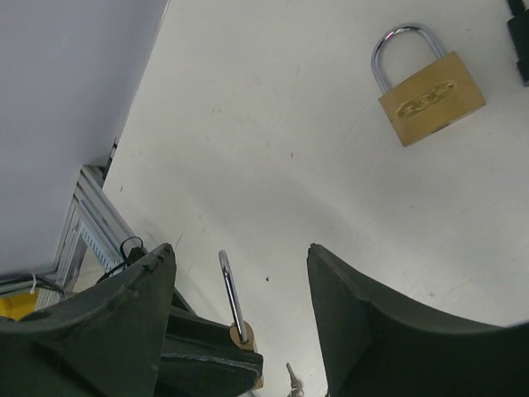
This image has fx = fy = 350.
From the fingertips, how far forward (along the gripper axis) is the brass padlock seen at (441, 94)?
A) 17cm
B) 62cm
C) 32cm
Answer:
A
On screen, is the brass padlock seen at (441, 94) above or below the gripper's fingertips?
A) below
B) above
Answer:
B
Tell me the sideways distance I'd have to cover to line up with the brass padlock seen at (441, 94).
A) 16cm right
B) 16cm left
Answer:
A
